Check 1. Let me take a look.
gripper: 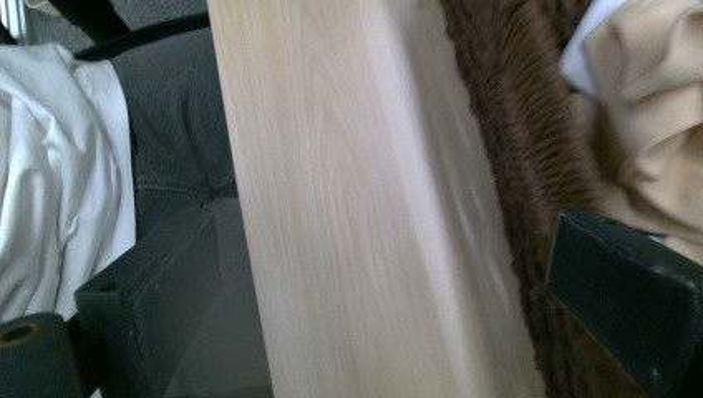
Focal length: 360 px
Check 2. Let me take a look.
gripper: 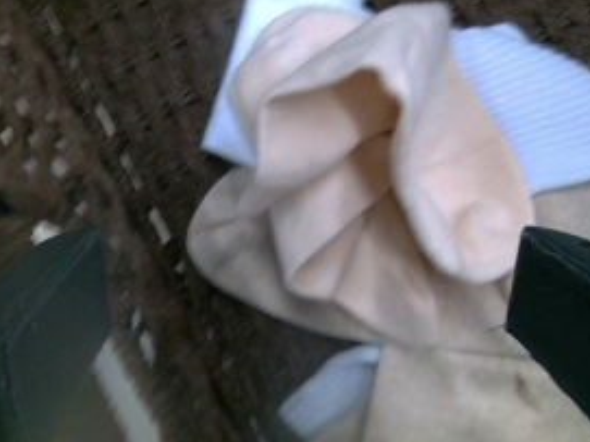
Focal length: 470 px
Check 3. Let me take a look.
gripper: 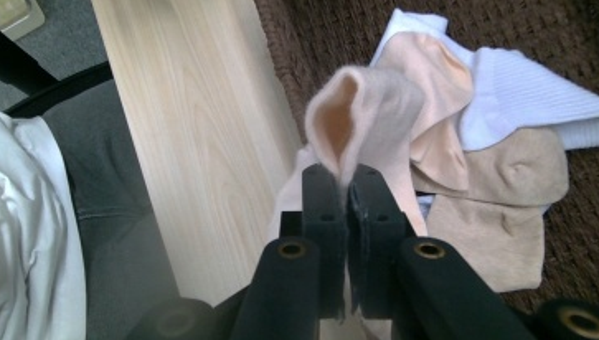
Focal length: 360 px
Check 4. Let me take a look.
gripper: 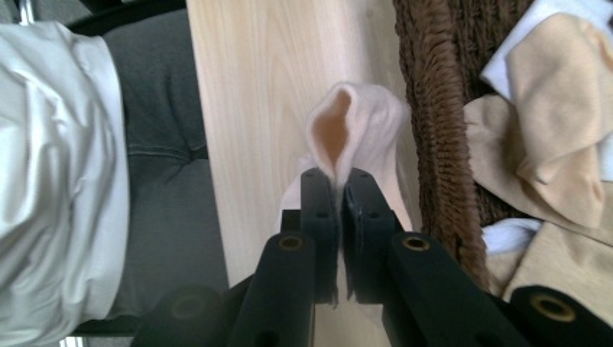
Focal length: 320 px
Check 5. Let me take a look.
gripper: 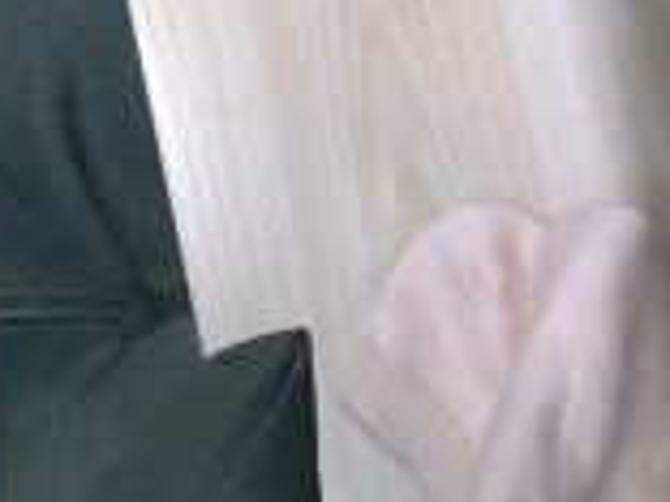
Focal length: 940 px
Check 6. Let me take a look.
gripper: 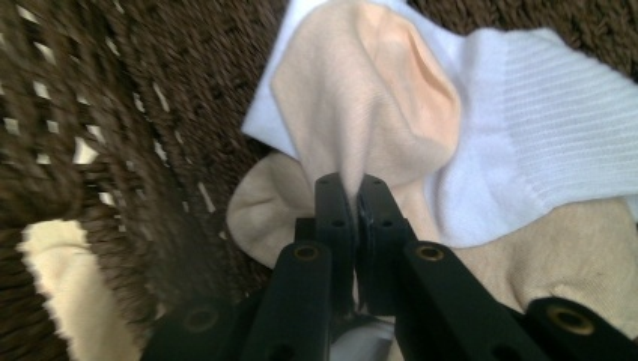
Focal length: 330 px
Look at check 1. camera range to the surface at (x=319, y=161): 23.9 centimetres
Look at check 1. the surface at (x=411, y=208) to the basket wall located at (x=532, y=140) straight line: 9.2 centimetres
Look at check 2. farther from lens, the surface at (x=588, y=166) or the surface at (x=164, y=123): the surface at (x=164, y=123)
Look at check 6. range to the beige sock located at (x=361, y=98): 9.5 centimetres
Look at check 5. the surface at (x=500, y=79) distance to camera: 25.9 centimetres
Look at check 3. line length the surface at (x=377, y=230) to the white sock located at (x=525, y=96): 25.2 centimetres
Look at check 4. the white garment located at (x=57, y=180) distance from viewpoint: 27.7 centimetres
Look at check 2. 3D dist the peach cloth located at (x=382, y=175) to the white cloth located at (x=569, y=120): 7.3 centimetres
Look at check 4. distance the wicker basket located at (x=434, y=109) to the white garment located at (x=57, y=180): 31.2 centimetres
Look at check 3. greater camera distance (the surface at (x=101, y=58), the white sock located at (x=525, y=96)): the surface at (x=101, y=58)
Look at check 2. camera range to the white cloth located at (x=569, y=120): 17.5 centimetres
